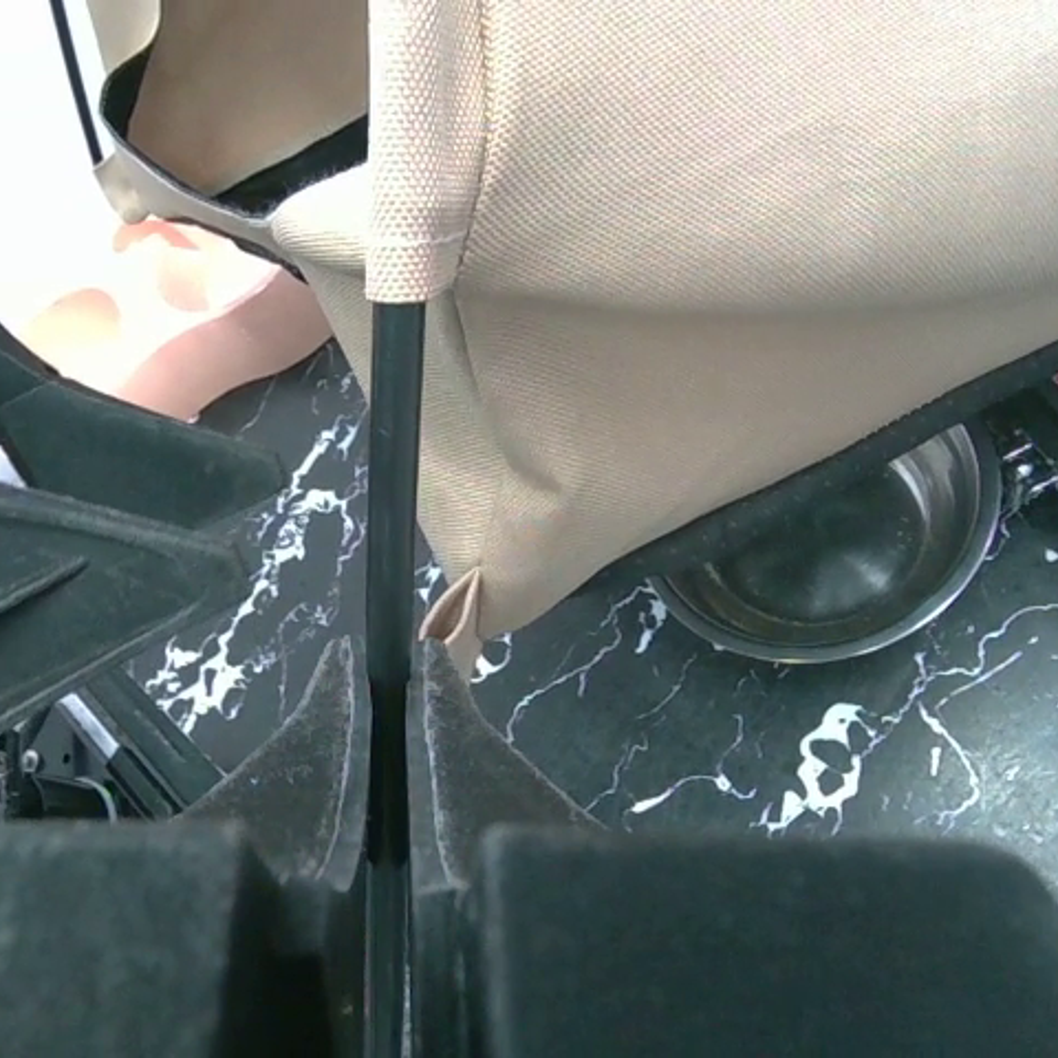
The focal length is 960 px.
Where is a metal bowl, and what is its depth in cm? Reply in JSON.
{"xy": [847, 578], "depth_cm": 38.8}
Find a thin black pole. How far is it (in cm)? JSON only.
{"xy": [393, 318], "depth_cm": 10.5}
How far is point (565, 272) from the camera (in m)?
0.131
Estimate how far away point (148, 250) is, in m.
0.628
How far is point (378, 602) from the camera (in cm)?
11.8
